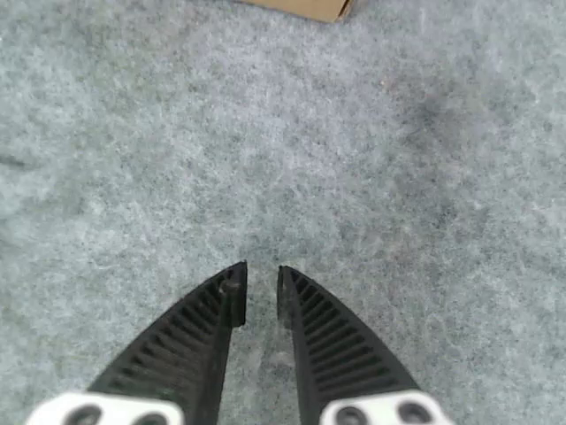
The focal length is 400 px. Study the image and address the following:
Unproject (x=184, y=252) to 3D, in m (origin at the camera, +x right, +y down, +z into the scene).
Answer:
(-0.044, 0.017, 0.167)

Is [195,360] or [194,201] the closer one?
[195,360]

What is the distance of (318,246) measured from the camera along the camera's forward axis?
174 millimetres

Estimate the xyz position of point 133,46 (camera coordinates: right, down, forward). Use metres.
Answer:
(-0.067, -0.071, 0.172)

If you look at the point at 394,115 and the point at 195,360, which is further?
the point at 394,115

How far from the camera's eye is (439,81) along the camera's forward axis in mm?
188

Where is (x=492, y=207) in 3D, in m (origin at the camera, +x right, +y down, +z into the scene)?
(0.093, -0.003, 0.185)

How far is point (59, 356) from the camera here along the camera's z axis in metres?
0.158

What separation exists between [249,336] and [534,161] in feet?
0.506

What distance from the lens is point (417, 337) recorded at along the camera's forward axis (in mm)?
176

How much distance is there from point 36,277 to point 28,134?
0.058 m

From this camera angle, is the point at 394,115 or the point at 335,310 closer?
the point at 335,310

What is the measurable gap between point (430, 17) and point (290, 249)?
0.422 feet

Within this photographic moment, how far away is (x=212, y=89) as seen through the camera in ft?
0.574

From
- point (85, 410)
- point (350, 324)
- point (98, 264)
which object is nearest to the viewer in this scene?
point (85, 410)

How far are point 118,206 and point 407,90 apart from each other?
13.8cm

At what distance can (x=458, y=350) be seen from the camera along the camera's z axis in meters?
0.177

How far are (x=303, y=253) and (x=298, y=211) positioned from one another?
1.9 cm

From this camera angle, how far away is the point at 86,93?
0.550 ft

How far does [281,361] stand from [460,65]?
0.158 metres

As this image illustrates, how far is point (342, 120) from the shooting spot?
0.181 metres

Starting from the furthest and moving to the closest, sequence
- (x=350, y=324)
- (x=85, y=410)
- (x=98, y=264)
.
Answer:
(x=98, y=264) → (x=350, y=324) → (x=85, y=410)

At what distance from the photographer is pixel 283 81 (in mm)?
179
